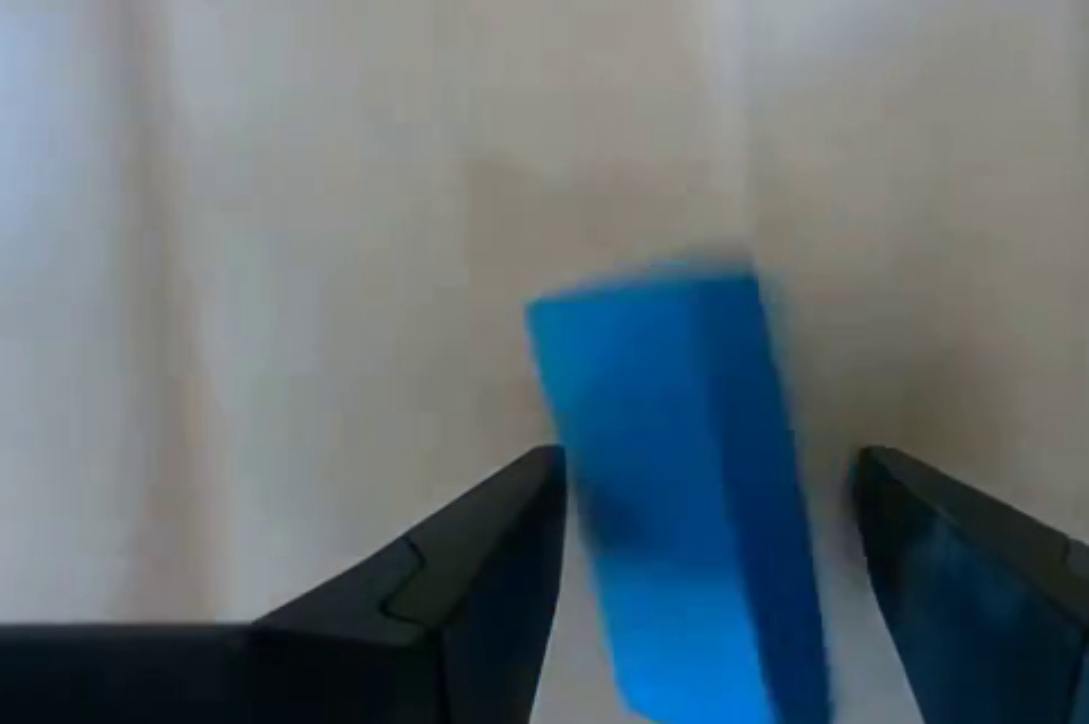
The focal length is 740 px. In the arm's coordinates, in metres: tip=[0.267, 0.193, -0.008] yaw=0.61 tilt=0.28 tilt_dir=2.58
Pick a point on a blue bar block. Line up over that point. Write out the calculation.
Blue bar block: pixel (684, 510)
Spot straight below the gripper: (722, 482)
Offset right in the image ~ -0.004 m
Offset up in the image ~ 0.001 m
Image right, in the arm's axes = (cos(yaw), sin(yaw)) = (cos(0.61), sin(0.61)) = (0.820, 0.573)
Image up, in the arm's axes = (-sin(yaw), cos(yaw)) = (-0.573, 0.820)
Move = offset right * image right + offset up * image up = -0.004 * (0.820, 0.573) + 0.001 * (-0.573, 0.820) = (-0.004, -0.001) m
New position = tip + move = (0.267, 0.193) + (-0.004, -0.001) = (0.263, 0.192) m
Length of the move = sqrt((-0.004)**2 + (-0.001)**2) = 0.004 m
Already lined up (within 0.02 m)? 0.004 < 0.02, so yes
